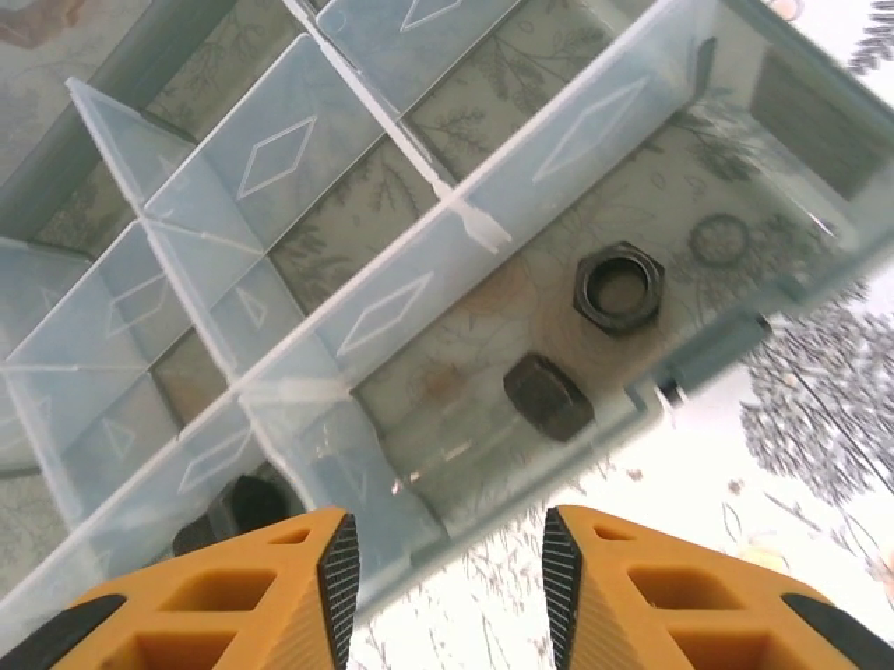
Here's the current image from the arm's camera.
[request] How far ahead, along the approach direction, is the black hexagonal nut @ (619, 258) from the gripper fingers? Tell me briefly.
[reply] 7.6 centimetres.
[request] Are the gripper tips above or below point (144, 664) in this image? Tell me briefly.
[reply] The gripper tips appear above point (144, 664) in the image.
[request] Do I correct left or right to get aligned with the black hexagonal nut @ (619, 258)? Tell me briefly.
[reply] right
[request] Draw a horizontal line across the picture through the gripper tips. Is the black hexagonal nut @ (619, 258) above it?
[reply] Yes.
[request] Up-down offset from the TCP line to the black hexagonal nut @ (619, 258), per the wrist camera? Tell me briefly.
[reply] Around 2.4 centimetres up, I think.
